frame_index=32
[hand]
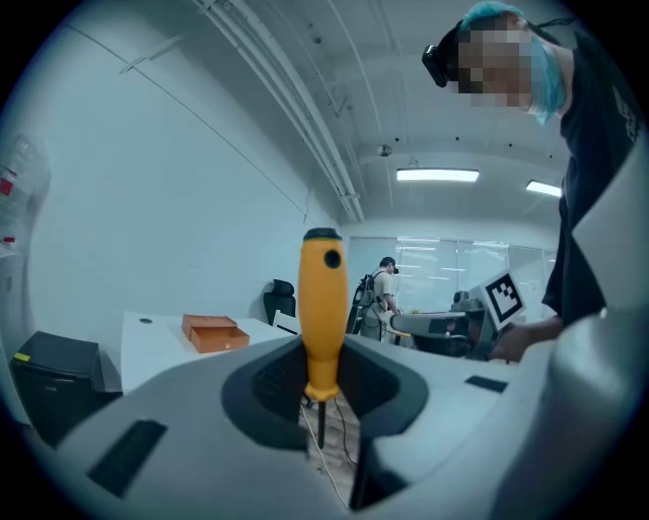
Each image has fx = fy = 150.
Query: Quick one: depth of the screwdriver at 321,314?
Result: about 0.08 meters
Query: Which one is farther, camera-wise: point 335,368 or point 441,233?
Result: point 441,233
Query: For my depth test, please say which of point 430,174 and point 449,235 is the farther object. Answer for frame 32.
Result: point 449,235
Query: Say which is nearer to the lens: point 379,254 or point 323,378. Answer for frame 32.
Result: point 323,378
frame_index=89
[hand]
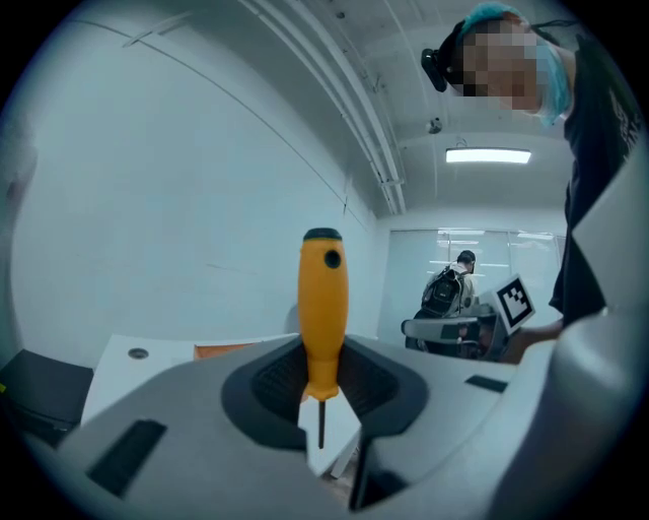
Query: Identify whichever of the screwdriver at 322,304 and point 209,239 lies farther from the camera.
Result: point 209,239
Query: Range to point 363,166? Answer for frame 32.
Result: about 2.69 meters
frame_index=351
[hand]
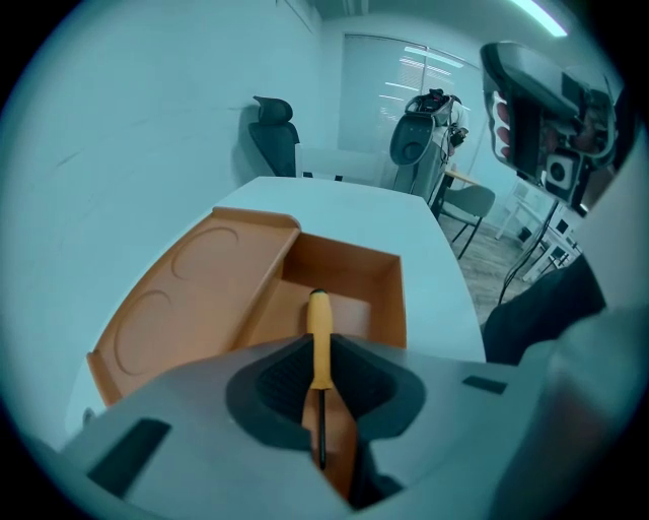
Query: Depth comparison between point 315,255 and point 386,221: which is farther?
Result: point 386,221
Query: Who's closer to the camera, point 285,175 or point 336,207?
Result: point 336,207
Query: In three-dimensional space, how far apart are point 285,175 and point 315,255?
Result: about 0.77 meters
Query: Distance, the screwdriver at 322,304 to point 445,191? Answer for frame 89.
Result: about 3.38 meters
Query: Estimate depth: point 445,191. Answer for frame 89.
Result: about 2.24 meters
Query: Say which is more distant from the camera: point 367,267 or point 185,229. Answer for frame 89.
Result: point 367,267
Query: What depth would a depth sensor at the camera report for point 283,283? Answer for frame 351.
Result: about 0.19 meters
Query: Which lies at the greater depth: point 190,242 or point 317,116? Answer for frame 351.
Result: point 317,116
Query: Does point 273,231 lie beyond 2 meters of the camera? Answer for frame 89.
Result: no
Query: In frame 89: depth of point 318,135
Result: about 1.39 meters
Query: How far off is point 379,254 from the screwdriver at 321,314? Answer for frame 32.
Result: about 3.01 meters
